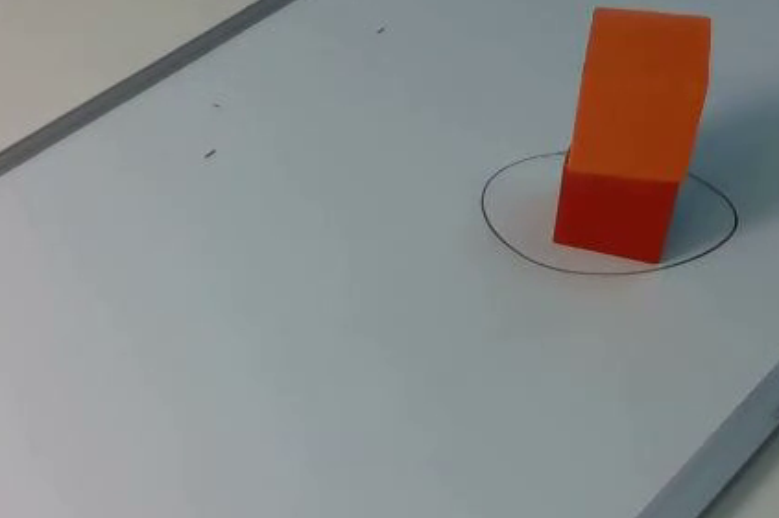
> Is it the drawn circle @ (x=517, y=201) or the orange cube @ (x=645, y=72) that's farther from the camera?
The drawn circle.
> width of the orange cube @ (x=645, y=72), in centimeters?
~5.0 cm.
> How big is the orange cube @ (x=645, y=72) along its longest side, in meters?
~0.109 m.
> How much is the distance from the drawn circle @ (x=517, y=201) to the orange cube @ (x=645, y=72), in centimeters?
~10.7 cm.
